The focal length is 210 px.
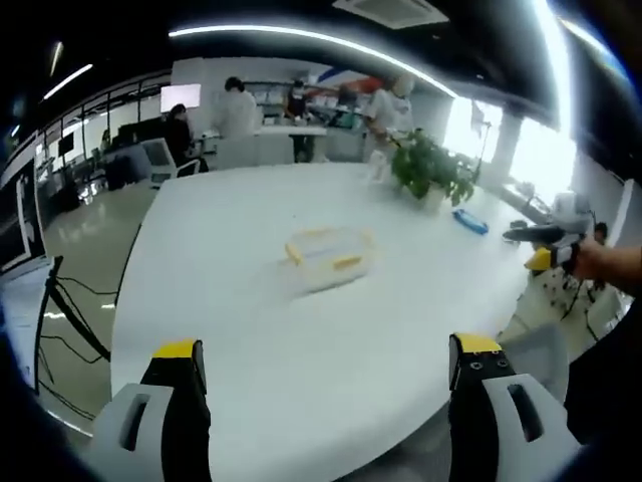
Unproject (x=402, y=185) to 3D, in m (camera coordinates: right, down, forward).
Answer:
(0.366, -0.269, 0.964)

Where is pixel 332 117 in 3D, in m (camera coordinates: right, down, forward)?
(0.125, -2.901, 4.442)

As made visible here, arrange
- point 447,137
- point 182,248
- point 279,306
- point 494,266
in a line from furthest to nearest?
point 447,137 > point 494,266 > point 182,248 > point 279,306

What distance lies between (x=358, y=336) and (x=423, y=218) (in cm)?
59.4

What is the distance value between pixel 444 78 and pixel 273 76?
13.928 ft

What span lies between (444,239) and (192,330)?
2.455 feet

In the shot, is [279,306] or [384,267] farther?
[384,267]

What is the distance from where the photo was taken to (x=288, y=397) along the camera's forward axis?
0.232 meters

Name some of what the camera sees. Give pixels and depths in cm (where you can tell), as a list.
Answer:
- food container (328,257)
- bench (241,250): 47.6 cm

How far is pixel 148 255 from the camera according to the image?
15.73 inches

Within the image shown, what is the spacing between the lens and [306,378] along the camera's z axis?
0.859ft

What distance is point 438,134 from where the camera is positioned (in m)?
4.746

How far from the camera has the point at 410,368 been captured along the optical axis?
0.285 m

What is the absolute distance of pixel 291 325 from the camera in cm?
33.5

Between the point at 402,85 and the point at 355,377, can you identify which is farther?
the point at 402,85

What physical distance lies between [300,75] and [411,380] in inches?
218.67

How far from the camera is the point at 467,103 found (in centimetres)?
383.6

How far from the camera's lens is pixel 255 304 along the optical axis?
1.177 feet
